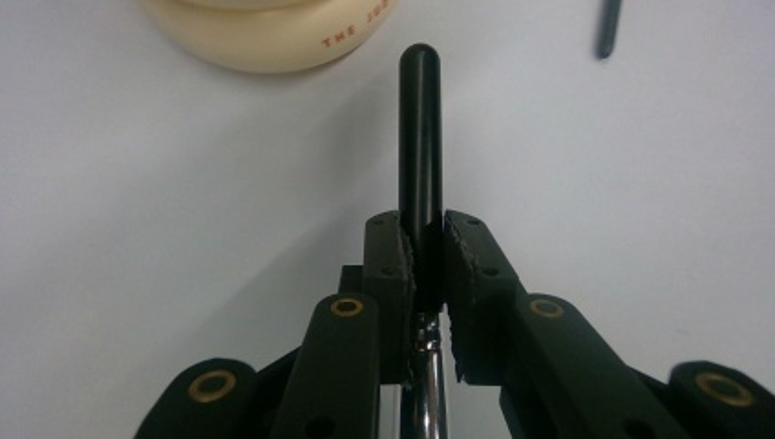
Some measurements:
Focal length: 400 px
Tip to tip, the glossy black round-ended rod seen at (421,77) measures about 6.1 cm.
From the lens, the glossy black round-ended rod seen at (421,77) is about 9.1 cm away.
